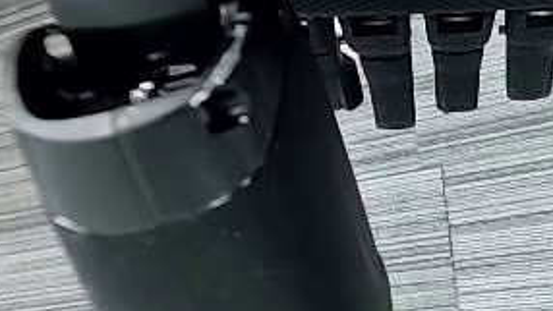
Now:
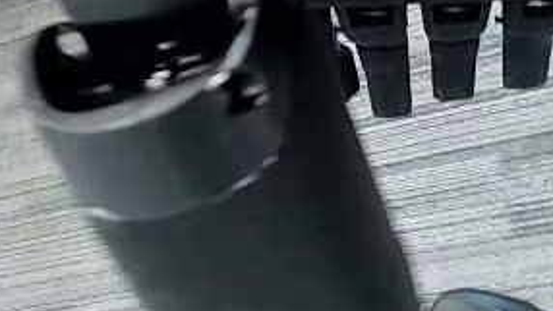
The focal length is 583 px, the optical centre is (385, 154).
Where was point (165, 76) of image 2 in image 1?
on the gripper
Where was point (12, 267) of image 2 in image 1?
hidden
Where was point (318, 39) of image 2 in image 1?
on the gripper
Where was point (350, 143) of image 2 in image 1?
on the gripper
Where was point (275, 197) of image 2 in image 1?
on the gripper
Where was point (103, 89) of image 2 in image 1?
on the gripper
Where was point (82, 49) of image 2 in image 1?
on the gripper
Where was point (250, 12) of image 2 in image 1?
on the gripper
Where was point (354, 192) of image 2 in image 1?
on the gripper
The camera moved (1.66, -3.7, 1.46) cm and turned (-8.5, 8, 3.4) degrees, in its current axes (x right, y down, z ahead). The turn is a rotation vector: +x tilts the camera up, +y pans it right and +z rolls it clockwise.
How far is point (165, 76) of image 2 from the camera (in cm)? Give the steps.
In image 1: it moves with the camera, so can't triangulate
Depth by eye ≈ 5.8 cm
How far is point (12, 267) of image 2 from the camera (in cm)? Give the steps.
In image 1: hidden, so can't triangulate
Depth by eye ≈ 68.6 cm
